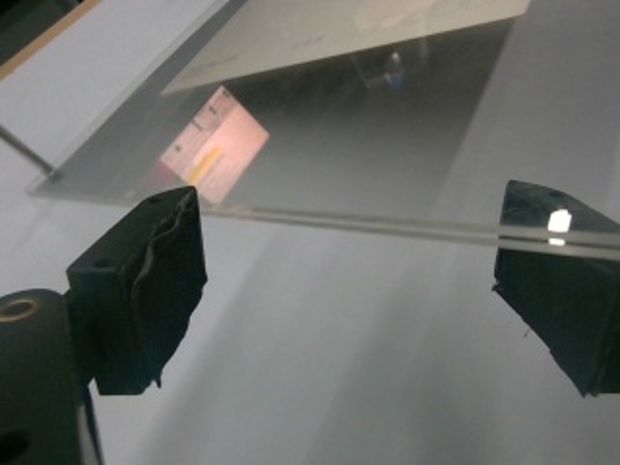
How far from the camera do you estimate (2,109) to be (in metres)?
0.327

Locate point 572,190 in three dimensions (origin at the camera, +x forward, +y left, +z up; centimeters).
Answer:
(14.4, -9.3, 1.5)

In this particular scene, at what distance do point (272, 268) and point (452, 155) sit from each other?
0.283 feet

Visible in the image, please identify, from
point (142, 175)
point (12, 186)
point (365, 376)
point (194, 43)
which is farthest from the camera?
point (194, 43)

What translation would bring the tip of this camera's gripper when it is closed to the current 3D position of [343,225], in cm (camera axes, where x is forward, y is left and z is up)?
(5.8, -0.5, -0.2)

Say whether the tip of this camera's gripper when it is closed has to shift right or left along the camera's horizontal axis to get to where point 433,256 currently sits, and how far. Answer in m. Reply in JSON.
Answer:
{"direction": "right", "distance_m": 0.034}

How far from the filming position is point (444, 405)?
0.117m

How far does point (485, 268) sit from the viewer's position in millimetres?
137

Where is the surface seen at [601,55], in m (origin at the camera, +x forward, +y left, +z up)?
(0.177, -0.127, 0.077)

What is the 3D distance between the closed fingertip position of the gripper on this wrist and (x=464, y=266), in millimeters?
57

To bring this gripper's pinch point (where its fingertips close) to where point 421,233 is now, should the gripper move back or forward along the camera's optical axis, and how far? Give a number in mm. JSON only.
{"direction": "forward", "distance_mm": 43}

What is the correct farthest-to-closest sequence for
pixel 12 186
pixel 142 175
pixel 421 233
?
pixel 12 186, pixel 142 175, pixel 421 233

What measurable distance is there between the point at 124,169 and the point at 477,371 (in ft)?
0.663

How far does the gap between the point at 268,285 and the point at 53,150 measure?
19.5cm

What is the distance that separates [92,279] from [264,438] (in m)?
0.080

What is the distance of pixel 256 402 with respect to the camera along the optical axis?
13.5 cm

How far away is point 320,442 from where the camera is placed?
12.2 cm

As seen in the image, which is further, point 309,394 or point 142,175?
point 142,175

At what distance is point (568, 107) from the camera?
0.545 feet

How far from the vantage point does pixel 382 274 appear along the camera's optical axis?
148 mm

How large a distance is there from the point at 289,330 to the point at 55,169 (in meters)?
0.194

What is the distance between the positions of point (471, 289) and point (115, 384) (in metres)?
0.105

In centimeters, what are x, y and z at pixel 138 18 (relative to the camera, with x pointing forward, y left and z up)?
(35.9, 14.4, 18.1)

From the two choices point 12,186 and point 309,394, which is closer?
point 309,394

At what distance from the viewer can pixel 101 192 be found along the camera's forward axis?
227 millimetres

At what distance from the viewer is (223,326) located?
0.156 m

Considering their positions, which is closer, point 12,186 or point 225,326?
point 225,326
